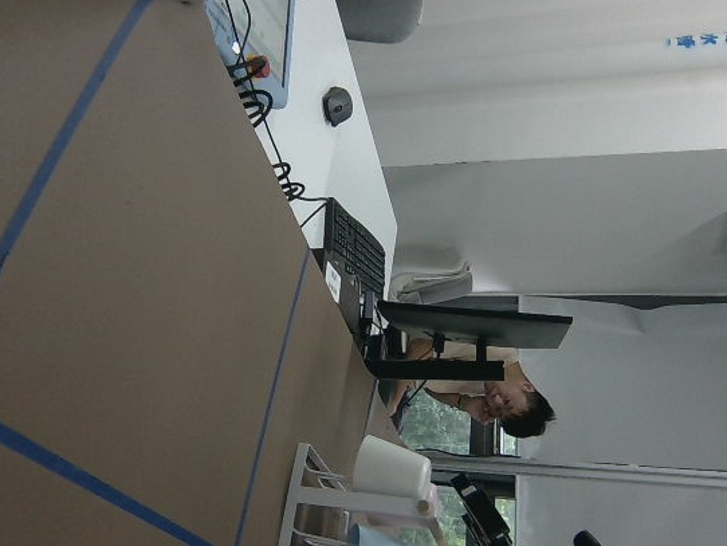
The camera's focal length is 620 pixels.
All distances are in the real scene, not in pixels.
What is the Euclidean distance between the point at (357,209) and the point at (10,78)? 37.2 inches
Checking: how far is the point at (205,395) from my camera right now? 19.6 inches
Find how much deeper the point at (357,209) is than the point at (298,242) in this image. 22.1 inches
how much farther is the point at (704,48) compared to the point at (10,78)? 77.3 inches
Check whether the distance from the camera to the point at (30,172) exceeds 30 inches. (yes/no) no
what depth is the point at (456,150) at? 98.6 inches
